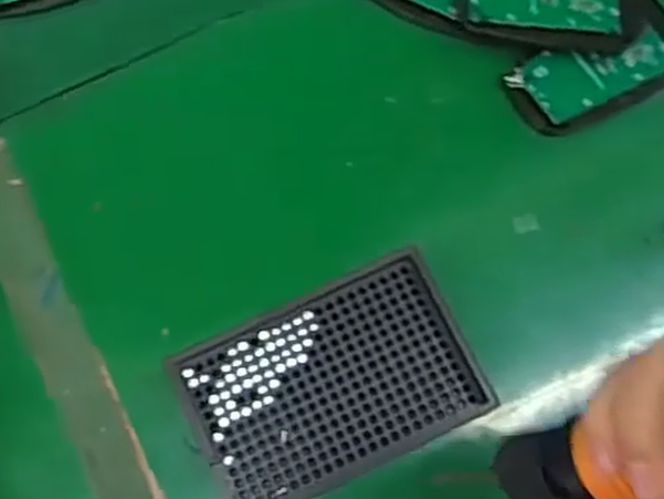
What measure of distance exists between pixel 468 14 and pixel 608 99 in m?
0.087

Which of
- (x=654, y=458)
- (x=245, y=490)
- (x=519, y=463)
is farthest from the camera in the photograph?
(x=245, y=490)

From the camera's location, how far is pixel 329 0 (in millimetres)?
480

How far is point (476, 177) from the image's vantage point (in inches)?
17.62

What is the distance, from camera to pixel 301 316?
0.409 meters

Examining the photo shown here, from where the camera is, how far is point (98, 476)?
1.287 feet

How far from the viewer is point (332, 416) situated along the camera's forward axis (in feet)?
1.296

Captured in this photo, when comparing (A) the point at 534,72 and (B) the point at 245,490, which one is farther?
(A) the point at 534,72

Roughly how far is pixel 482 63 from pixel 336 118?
8.3 centimetres

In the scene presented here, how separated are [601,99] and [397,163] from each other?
114 mm

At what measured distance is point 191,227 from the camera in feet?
1.421

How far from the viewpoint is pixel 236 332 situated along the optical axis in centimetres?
40.6

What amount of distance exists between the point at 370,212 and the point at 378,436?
12.2cm

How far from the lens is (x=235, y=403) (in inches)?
15.52

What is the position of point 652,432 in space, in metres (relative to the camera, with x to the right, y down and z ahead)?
(0.087, 0.050, 0.228)

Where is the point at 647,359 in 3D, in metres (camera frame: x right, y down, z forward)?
(0.089, 0.032, 0.238)

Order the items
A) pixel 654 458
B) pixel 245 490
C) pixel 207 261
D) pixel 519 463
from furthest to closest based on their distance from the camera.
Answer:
pixel 207 261, pixel 245 490, pixel 519 463, pixel 654 458

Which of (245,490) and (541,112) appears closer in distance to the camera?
(245,490)

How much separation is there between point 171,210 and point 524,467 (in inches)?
9.13

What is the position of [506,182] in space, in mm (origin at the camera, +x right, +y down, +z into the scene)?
(91, -34, 449)

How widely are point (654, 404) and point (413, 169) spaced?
0.243m

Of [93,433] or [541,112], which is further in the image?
[541,112]

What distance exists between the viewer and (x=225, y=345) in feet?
1.323
